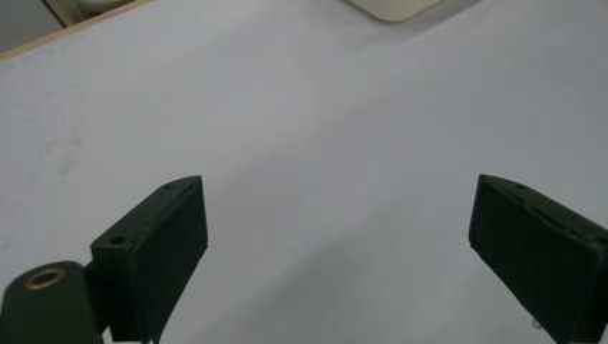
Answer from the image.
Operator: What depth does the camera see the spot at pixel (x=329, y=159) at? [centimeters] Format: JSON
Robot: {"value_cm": 18.2}
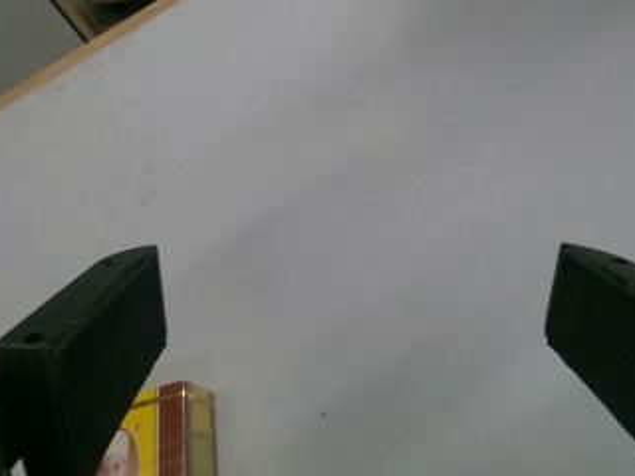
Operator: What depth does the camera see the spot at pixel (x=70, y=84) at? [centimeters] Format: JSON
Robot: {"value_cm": 33.4}
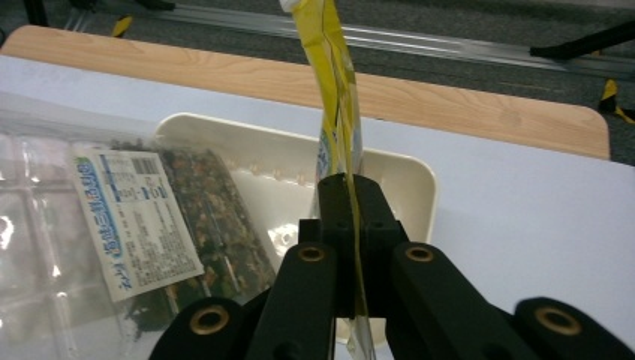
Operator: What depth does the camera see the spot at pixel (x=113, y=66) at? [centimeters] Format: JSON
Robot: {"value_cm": 43.7}
